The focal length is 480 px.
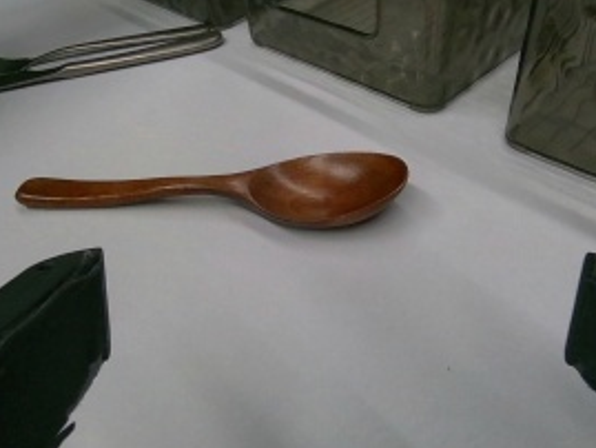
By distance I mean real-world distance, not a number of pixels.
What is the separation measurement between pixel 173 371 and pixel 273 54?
21.8 cm

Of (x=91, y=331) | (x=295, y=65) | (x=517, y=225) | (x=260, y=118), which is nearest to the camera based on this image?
(x=91, y=331)

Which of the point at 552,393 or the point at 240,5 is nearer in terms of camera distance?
the point at 552,393

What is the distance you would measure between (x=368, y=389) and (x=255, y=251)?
0.235 feet

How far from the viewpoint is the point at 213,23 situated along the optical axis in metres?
0.34

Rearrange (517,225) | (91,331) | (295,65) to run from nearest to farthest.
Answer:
(91,331) → (517,225) → (295,65)

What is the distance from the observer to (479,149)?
0.22 metres

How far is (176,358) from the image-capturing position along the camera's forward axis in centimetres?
16.4

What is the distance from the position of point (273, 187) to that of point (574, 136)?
122mm

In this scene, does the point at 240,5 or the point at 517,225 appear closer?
the point at 517,225

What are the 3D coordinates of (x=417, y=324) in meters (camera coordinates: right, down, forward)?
(0.040, 0.034, 0.161)

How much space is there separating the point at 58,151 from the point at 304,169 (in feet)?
0.49

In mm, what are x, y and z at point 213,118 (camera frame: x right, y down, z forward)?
(-47, -58, 265)

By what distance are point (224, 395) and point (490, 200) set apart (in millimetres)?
127

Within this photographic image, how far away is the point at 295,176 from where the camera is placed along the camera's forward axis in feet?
0.66

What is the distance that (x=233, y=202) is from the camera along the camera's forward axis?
0.706 ft

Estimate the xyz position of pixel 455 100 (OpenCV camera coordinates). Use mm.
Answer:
(80, -62, 247)

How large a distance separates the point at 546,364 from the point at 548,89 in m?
0.11

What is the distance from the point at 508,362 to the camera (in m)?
0.15

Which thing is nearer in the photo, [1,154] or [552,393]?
[552,393]

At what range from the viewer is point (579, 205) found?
0.616 ft

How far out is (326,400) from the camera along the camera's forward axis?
14.7 centimetres

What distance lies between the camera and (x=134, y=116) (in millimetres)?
278
